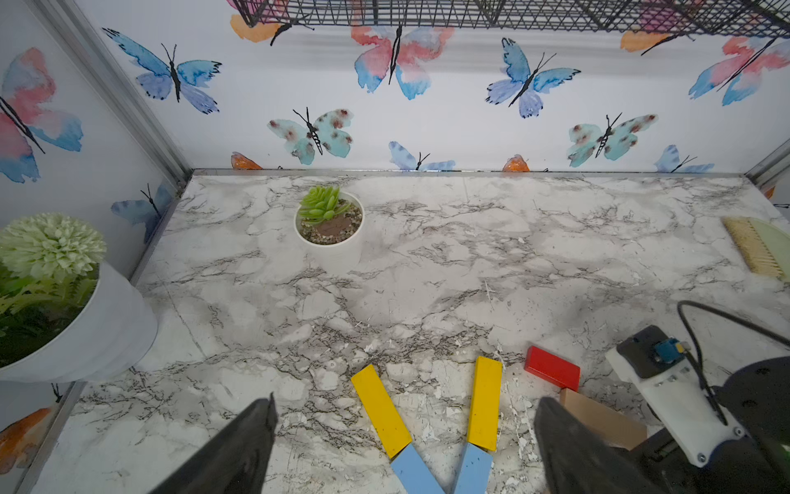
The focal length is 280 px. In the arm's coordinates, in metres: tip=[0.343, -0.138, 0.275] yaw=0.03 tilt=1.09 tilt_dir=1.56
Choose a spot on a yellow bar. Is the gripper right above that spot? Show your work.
Yellow bar: at (388, 422)
Where the gripper would land: (382, 444)
Offset right in the picture ~ 0.006 m
Offset up in the picture ~ 0.018 m
Picture right, in the arm's axes = (cos(yaw), sin(yaw)) = (cos(0.03), sin(0.03)) = (1.000, 0.030)
Picture up, in the arm's axes = (-sin(yaw), cos(yaw)) = (-0.030, 1.000)
Move = offset right * picture right + offset up * picture up = 0.006 * (1.000, 0.030) + 0.018 * (-0.030, 1.000) = (0.005, 0.018) m
Goal = tip + move = (0.343, -0.138) + (0.005, 0.018) = (0.348, -0.120) m
Distance to move = sqrt(0.005**2 + 0.018**2) = 0.019 m
Lined up (within 0.02 m)? 0.019 < 0.02, so yes
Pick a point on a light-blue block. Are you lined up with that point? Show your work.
Light-blue block: at (412, 472)
Where the gripper would land: (382, 444)
Offset right in the picture ~ 0.032 m
Offset up in the picture ~ -0.024 m
Picture right, in the arm's axes = (cos(yaw), sin(yaw)) = (cos(0.03), sin(0.03)) = (1.000, 0.030)
Picture up, in the arm's axes = (-sin(yaw), cos(yaw)) = (-0.030, 1.000)
Move = offset right * picture right + offset up * picture up = 0.032 * (1.000, 0.030) + (-0.024) * (-0.030, 1.000) = (0.033, -0.023) m
Goal = tip + move = (0.343, -0.138) + (0.033, -0.023) = (0.376, -0.161) m
Distance to move = sqrt(0.033**2 + (-0.023)**2) = 0.040 m
Lined up (within 0.02 m)? 0.040 >= 0.02, so no
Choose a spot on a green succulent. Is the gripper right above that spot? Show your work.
Green succulent: at (319, 203)
Where the gripper would land: (382, 444)
Offset right in the picture ~ -0.087 m
Offset up in the picture ~ 0.229 m
Picture right, in the arm's axes = (cos(yaw), sin(yaw)) = (cos(0.03), sin(0.03)) = (1.000, 0.030)
Picture up, in the arm's axes = (-sin(yaw), cos(yaw)) = (-0.030, 1.000)
Move = offset right * picture right + offset up * picture up = -0.087 * (1.000, 0.030) + 0.229 * (-0.030, 1.000) = (-0.094, 0.226) m
Goal = tip + move = (0.343, -0.138) + (-0.094, 0.226) = (0.249, 0.088) m
Distance to move = sqrt((-0.094)**2 + 0.226**2) = 0.245 m
Lined up (within 0.02 m)? 0.245 >= 0.02, so no
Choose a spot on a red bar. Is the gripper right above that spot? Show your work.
Red bar: at (544, 364)
Where the gripper would land: (382, 444)
Offset right in the picture ~ 0.200 m
Offset up in the picture ~ 0.078 m
Picture right, in the arm's axes = (cos(yaw), sin(yaw)) = (cos(0.03), sin(0.03)) = (1.000, 0.030)
Picture up, in the arm's axes = (-sin(yaw), cos(yaw)) = (-0.030, 1.000)
Move = offset right * picture right + offset up * picture up = 0.200 * (1.000, 0.030) + 0.078 * (-0.030, 1.000) = (0.198, 0.084) m
Goal = tip + move = (0.343, -0.138) + (0.198, 0.084) = (0.541, -0.054) m
Distance to move = sqrt(0.198**2 + 0.084**2) = 0.215 m
Lined up (within 0.02 m)? 0.215 >= 0.02, so no
